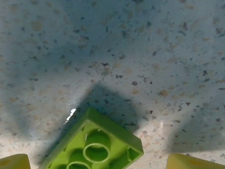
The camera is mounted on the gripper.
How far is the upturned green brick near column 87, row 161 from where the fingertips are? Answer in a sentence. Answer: The separation between the fingertips and the upturned green brick near column 87, row 161 measures 0.2 inches.
